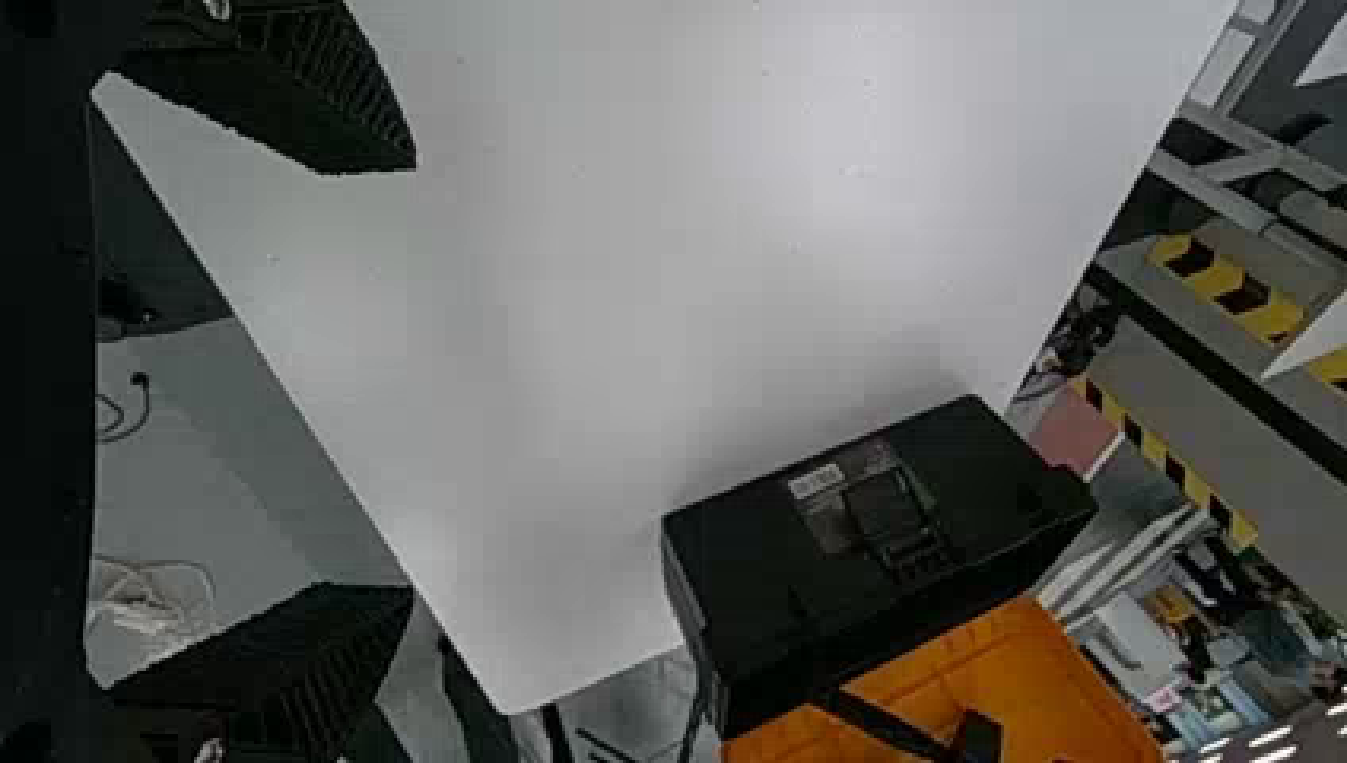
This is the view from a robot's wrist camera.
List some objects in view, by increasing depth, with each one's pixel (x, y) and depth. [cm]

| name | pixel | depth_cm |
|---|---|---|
| black plastic box | [789, 586] | 52.5 |
| orange plastic bin | [1015, 666] | 68.7 |
| white cable | [128, 570] | 136.7 |

